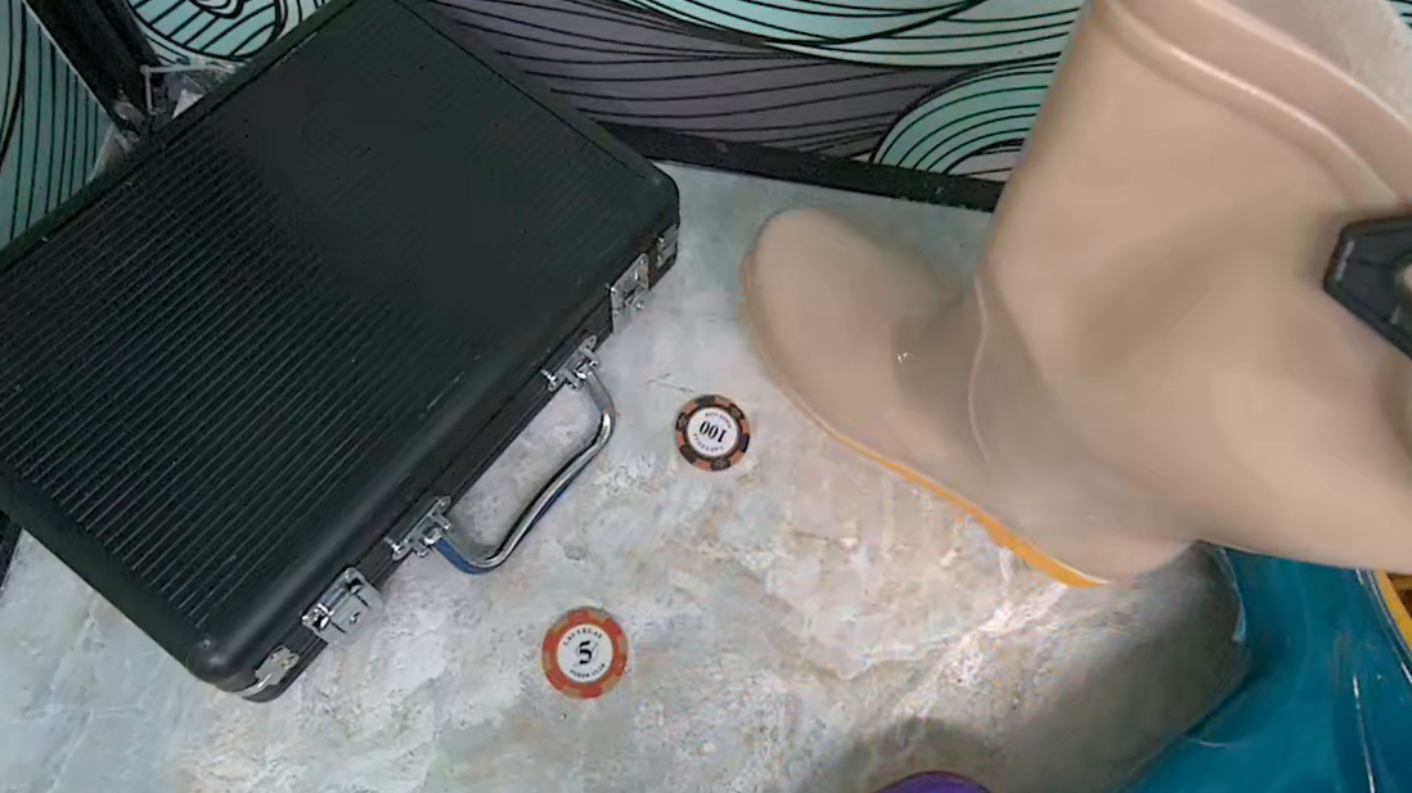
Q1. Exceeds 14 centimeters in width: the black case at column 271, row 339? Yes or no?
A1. yes

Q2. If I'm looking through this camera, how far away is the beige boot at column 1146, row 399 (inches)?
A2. 9.4 inches.

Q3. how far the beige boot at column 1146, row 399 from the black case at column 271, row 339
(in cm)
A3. It's about 36.1 centimeters.

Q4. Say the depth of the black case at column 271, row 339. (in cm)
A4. 38.5 centimeters, roughly.

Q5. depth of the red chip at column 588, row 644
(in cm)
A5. 41.7 centimeters, roughly.

